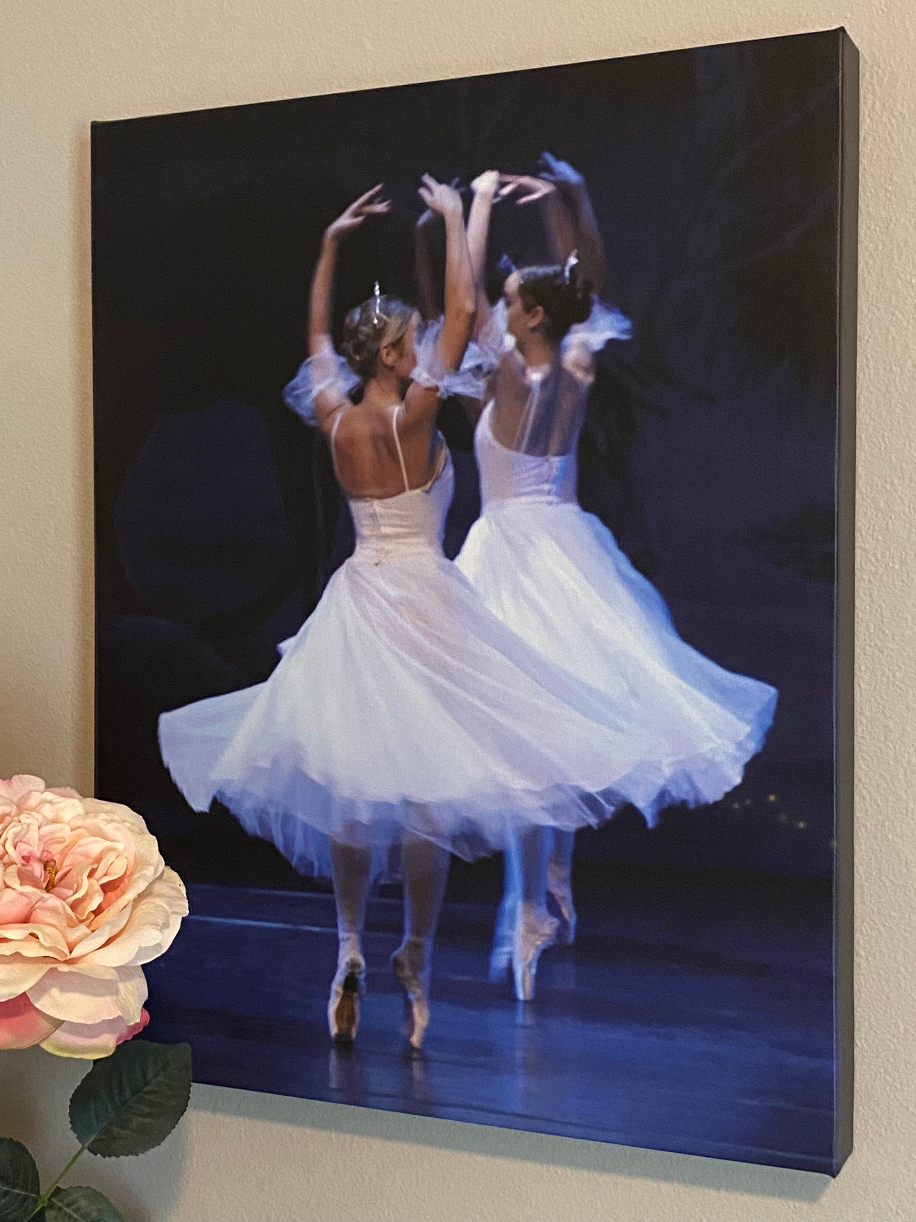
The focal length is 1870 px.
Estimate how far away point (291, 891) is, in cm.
95.1
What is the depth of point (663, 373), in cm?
88.5
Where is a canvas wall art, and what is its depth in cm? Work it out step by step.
Position in the image: (494, 586)
Endpoints: (459, 82), (528, 1126)
Apparent size = sqrt((528 - 459)^2 + (1126 - 82)^2) = 1046 px
True size ≈ 51.0 cm
Depth = focal length * true size / apparent size = 1870 * 51.0 / 1046 = 91.2 cm
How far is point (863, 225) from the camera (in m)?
0.876
